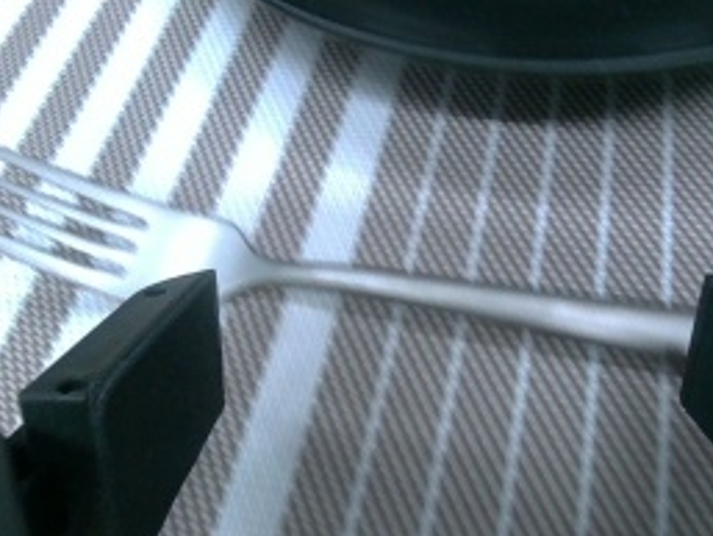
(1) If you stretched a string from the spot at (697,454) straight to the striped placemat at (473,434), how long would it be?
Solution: about 3.8 centimeters
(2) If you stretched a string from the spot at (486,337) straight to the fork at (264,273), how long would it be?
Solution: about 4.6 centimeters
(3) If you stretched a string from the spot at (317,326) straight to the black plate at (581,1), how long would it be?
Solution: about 10.0 centimeters
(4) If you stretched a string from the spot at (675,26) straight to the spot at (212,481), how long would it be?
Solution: about 13.3 centimeters
